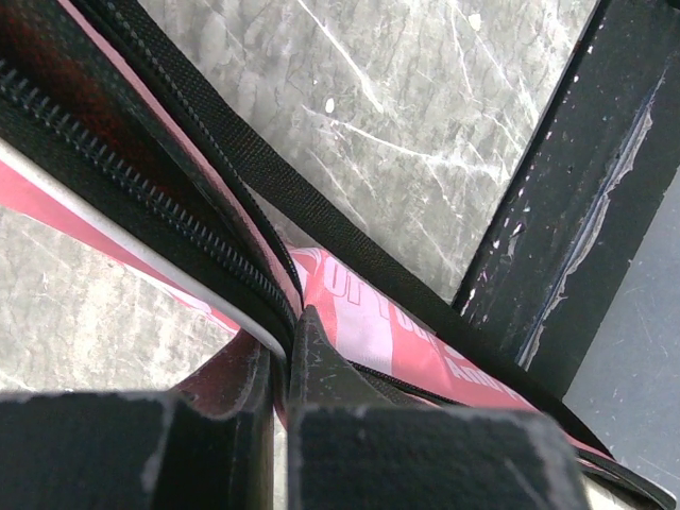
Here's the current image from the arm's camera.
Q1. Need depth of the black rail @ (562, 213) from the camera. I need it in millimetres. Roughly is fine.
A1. 332

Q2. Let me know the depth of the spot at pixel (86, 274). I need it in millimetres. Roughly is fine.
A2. 241

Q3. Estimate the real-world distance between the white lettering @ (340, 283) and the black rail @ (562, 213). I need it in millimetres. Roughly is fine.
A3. 175

